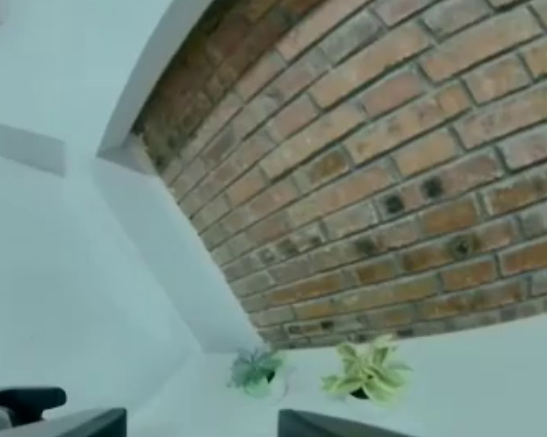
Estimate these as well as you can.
Prompt: Which lies at the greater depth: pixel <255, 143> or pixel <197, 265>?
Response: pixel <197, 265>

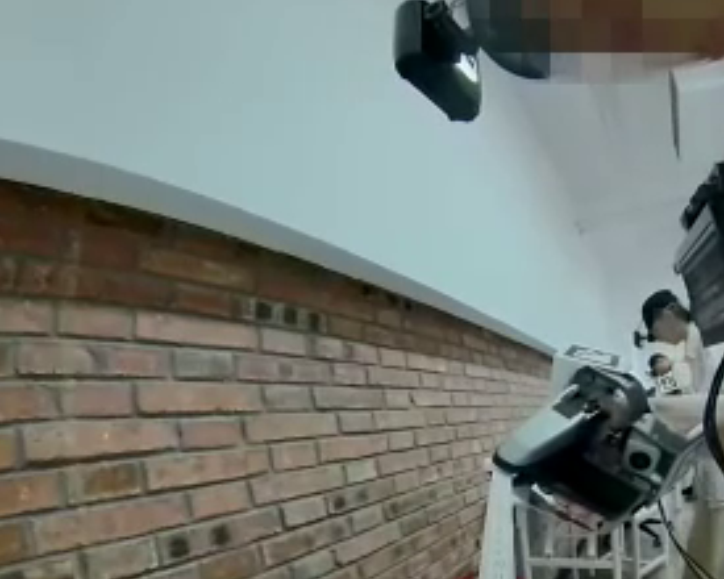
Prompt: Which lies at the greater depth: pixel <301, 346> or pixel <164, 490>?
Response: pixel <301, 346>

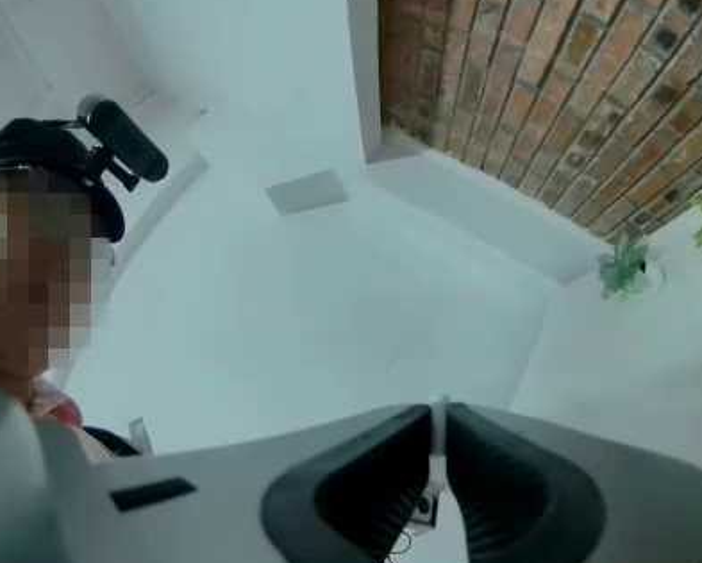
Prompt: Which lies at the greater depth: the tape at <440, 436> or pixel <193, 283>?
Response: pixel <193, 283>

